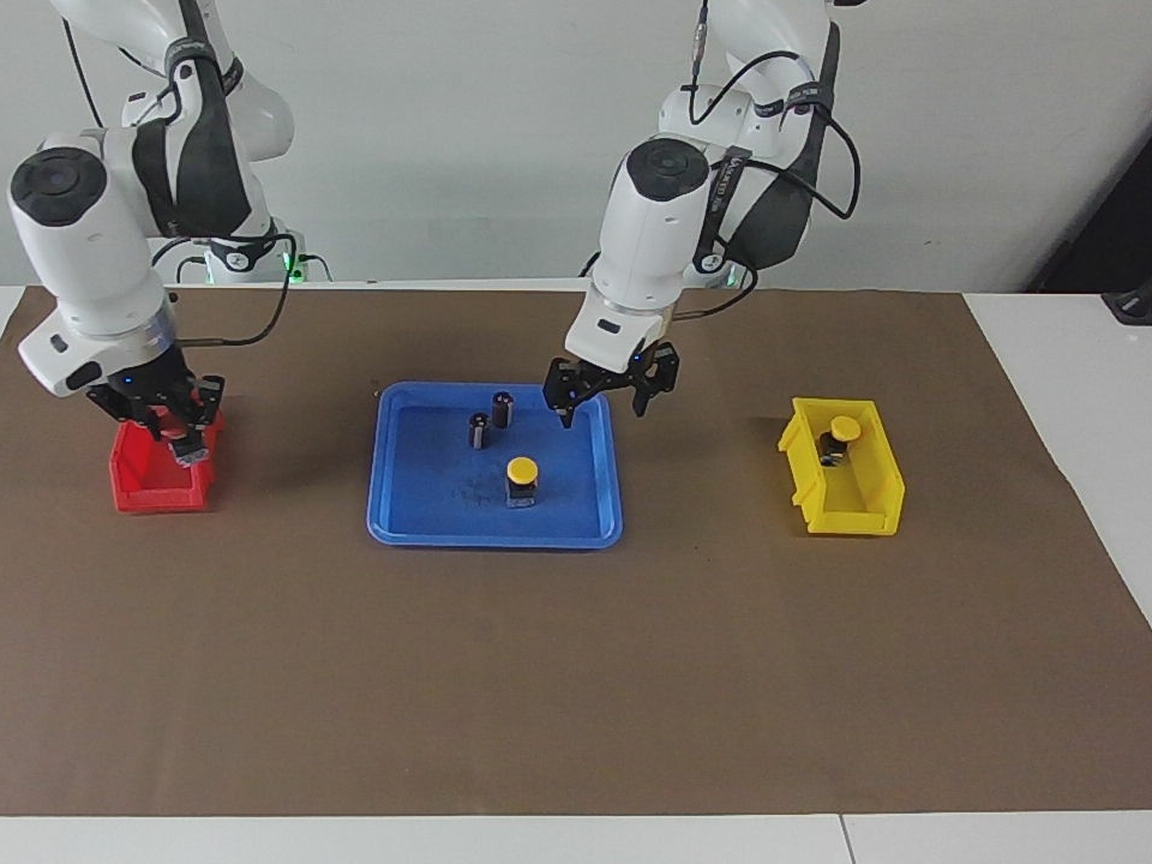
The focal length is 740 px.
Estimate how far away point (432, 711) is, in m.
0.844
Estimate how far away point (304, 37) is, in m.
1.506
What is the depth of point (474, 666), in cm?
87.7
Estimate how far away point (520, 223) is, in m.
1.929
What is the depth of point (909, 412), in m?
1.110
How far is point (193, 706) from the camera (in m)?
0.842
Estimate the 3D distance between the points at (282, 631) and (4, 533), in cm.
40.3
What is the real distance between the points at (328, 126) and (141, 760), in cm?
136.6
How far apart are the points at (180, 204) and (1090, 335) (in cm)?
140.4
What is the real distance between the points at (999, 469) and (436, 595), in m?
0.822
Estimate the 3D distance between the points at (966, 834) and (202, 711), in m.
0.841
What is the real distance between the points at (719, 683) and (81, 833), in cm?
71.6
